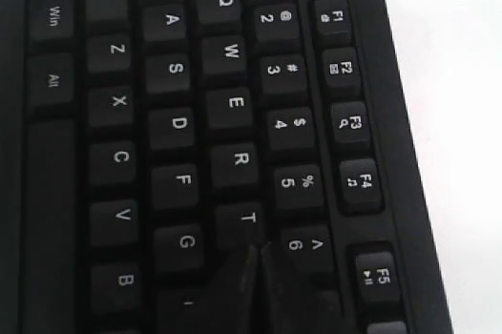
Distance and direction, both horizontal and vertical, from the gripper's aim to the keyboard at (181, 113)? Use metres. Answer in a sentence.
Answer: Jog 0.024 m left and 0.038 m up.
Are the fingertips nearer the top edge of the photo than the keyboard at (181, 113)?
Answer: No.
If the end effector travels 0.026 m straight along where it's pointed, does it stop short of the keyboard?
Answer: yes
